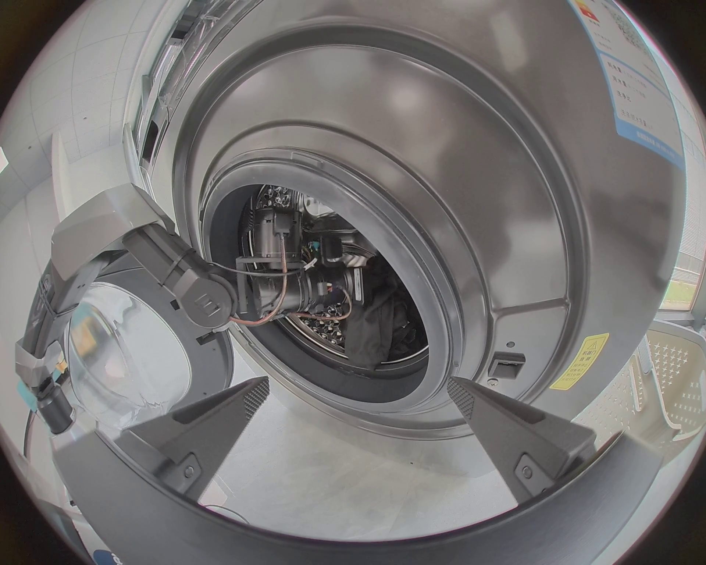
distance camera to point <524, 334> (centimeters): 8
sensor-to-point <333, 378> distance (centimeters): 29
distant one of point <261, 142>, point <428, 136>: point <261, 142>
